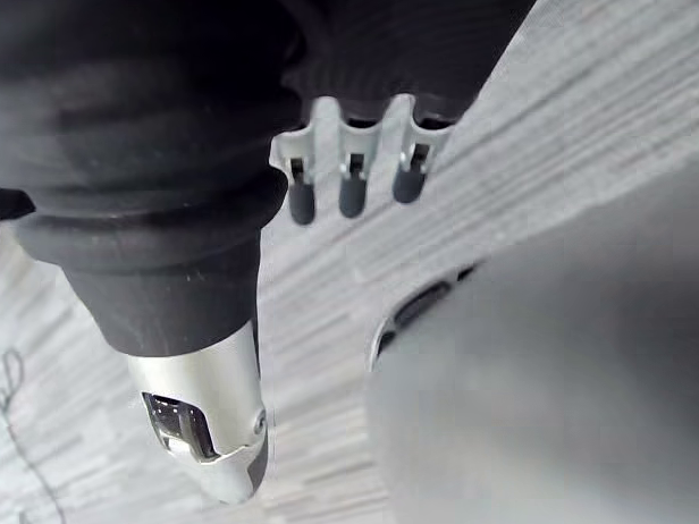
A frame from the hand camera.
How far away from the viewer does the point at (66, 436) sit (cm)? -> 99.7
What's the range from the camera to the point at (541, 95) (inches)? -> 20.0
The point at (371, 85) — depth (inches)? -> 3.3
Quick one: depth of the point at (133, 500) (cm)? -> 87.4
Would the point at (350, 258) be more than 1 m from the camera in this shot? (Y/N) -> N
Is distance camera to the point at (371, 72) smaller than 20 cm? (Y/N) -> Y
